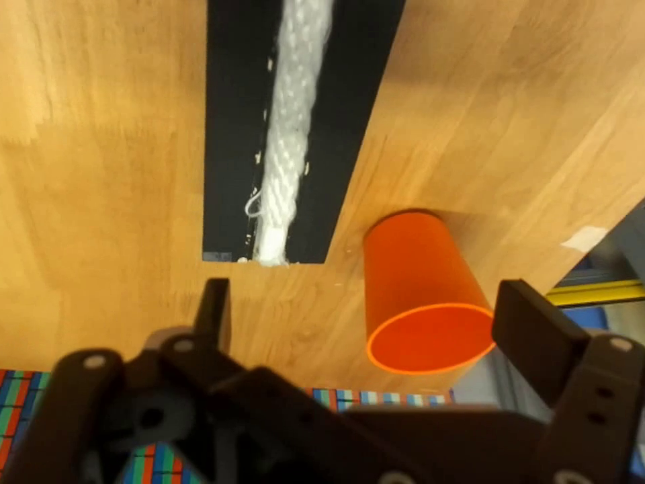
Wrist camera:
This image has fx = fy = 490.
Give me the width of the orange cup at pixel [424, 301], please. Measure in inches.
roughly 2.6 inches
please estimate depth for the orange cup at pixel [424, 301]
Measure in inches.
roughly 10.3 inches
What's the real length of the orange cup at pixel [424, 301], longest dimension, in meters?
roughly 0.103 meters
